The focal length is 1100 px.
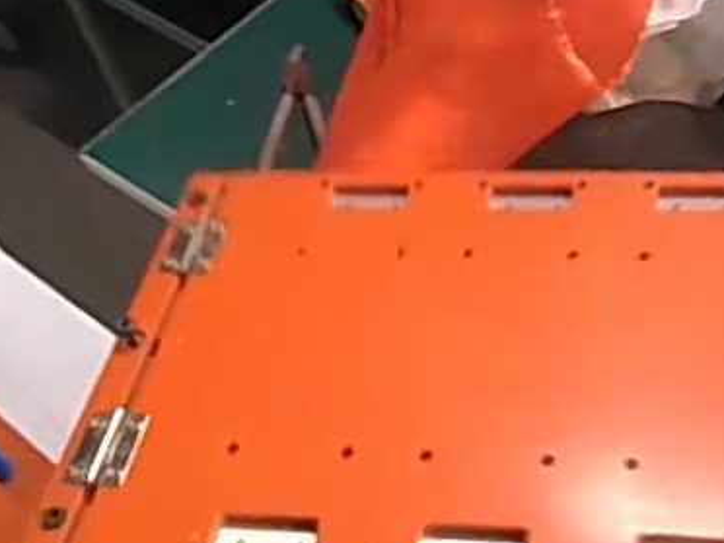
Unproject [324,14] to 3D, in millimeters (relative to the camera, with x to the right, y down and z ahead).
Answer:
(-26, -186, 806)

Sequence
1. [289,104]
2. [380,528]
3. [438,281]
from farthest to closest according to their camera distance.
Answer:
[289,104], [438,281], [380,528]

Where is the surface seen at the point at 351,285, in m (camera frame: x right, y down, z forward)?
(-0.003, 0.005, 0.376)

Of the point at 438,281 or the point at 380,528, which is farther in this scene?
the point at 438,281

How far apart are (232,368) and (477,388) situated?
81 mm

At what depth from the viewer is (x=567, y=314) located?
34.8 cm

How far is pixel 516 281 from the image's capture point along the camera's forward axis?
14.20 inches

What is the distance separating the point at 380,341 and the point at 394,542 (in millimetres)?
71

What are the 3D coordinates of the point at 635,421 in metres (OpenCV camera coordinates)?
(0.080, 0.044, 0.315)

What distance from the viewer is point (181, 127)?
0.780m

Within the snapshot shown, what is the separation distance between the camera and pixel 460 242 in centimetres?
37.6

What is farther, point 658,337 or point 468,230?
point 468,230

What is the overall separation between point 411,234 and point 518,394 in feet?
0.259

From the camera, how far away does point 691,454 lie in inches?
11.94

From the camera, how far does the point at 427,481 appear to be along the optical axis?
0.319m

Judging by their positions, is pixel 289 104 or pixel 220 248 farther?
pixel 289 104

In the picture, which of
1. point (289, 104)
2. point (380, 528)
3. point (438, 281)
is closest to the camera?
point (380, 528)

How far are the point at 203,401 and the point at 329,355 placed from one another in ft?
0.136

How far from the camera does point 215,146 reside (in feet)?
2.498

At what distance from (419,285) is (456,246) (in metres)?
0.020

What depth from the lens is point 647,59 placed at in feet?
2.301

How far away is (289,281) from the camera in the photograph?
38.4 cm

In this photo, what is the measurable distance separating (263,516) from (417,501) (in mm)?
45
